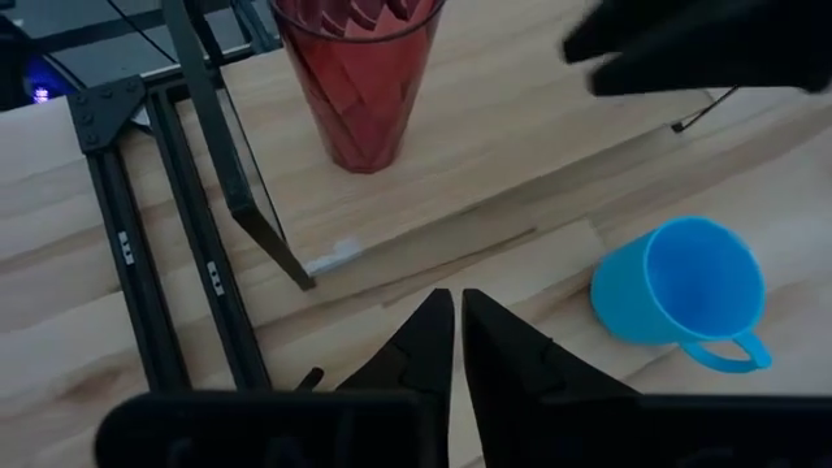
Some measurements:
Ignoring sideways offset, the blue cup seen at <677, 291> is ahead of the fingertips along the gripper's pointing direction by 8.6 inches.
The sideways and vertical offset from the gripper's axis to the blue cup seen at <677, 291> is 8.1 inches right and 4.2 inches down.
